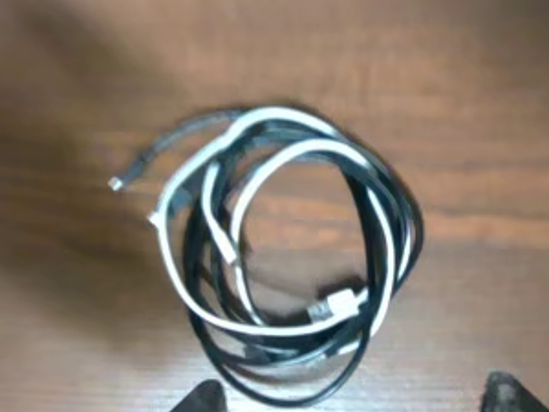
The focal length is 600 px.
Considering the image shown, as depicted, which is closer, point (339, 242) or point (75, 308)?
point (339, 242)

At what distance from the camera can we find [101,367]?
1.168ft

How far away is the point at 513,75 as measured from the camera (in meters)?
0.326

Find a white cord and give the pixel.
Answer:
(242,143)

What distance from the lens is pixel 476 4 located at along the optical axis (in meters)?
0.332

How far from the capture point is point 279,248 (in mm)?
342

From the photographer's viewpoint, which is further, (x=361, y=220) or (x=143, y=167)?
(x=143, y=167)

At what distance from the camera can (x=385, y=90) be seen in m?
0.338

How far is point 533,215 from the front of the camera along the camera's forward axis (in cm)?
31.8

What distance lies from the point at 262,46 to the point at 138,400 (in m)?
0.217

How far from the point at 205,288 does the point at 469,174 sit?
16.4 cm

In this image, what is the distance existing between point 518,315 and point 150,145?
0.762 feet

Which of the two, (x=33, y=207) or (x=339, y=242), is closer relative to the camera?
(x=339, y=242)

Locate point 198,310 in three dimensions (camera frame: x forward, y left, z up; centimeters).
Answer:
(33.8, 4.1, -5.9)

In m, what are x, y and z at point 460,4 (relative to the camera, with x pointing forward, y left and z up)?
(0.334, -0.107, 0.115)

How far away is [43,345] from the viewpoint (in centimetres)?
36.3

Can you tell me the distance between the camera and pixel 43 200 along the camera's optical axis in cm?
36.9

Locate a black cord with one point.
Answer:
(295,378)

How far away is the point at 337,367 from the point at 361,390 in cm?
1.9
